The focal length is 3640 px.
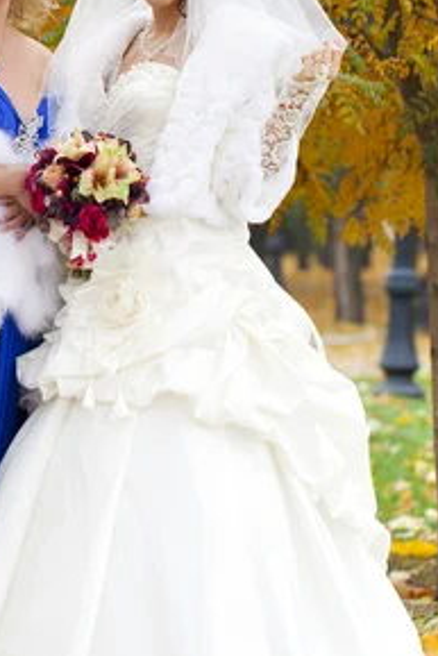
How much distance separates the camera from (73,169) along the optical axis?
9.92 m

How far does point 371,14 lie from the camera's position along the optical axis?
1414cm

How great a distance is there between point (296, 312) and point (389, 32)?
3449mm

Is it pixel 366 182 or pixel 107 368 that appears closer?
pixel 107 368

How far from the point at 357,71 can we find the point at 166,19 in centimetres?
240

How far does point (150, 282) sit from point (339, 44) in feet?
3.60

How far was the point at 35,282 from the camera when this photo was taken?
10.6 metres

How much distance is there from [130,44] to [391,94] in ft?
9.25

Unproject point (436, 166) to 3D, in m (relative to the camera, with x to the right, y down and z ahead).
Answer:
(0.83, -0.62, 13.94)

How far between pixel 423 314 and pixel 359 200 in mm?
41918

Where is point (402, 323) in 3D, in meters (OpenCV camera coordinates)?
(1.49, -0.04, 29.50)

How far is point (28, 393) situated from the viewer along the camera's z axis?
34.6 ft

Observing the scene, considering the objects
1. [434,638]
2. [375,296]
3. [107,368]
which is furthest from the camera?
[375,296]

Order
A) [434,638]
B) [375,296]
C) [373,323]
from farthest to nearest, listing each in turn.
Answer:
[375,296] → [373,323] → [434,638]

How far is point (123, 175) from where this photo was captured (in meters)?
9.88

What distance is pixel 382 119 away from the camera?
14284 mm

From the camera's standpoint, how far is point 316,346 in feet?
35.4

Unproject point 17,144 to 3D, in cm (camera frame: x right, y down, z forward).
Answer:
(-59, -54, 1063)

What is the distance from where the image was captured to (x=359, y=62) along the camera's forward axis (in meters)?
12.6

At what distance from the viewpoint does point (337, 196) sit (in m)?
15.1

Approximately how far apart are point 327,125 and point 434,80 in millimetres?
648

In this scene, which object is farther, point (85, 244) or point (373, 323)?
point (373, 323)

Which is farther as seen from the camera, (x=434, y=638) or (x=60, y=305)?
(x=434, y=638)
